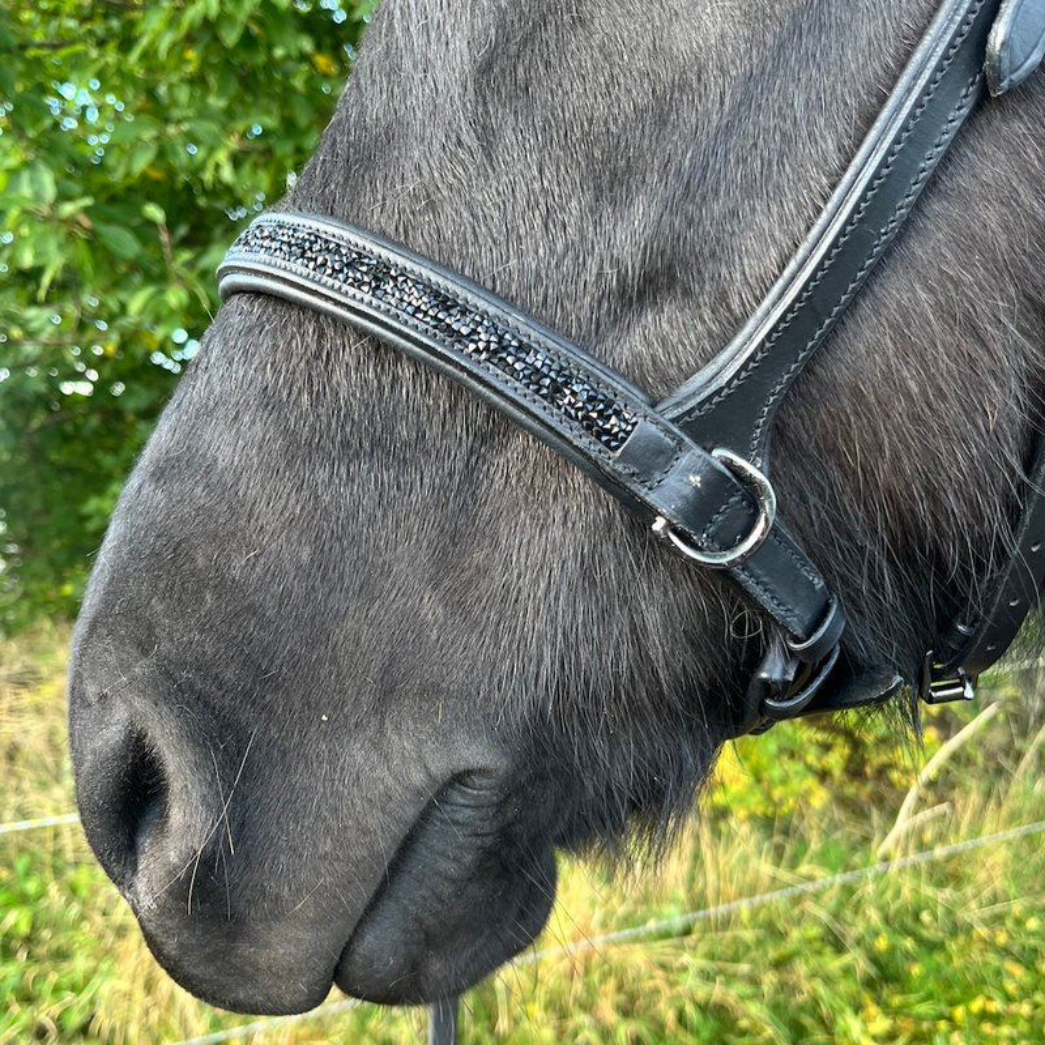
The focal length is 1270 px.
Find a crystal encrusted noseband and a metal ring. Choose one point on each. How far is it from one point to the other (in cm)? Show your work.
Crystal encrusted noseband: pixel (438, 316), depth: about 43.3 cm
Metal ring: pixel (743, 542), depth: about 44.2 cm
Gap across the image: about 13.1 cm
Depth gap = 44.2 - 43.3 = 0.9 cm
Distance = sqrt(gap across the image^2 + depth gap^2) = sqrt(13.1^2 + 0.9^2) = 13.1 cm
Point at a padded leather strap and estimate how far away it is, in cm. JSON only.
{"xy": [537, 396], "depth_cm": 43.1}
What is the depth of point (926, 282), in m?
0.440
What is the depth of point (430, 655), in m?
0.446
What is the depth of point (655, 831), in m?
0.525
